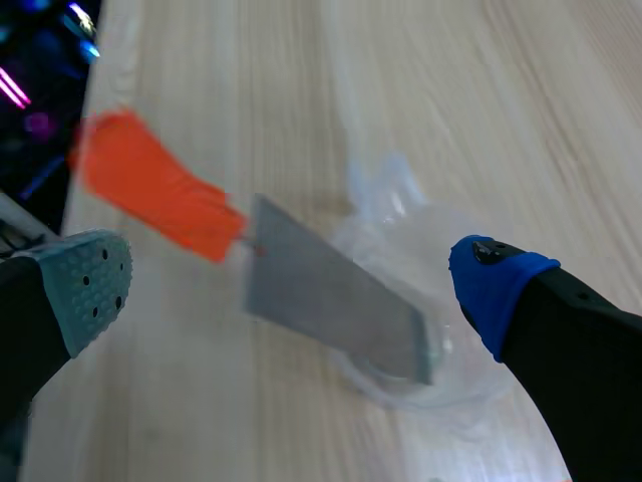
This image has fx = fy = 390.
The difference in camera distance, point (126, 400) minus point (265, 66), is -0.124 meters.
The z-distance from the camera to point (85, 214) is 0.275 meters.
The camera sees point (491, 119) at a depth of 0.325 meters.
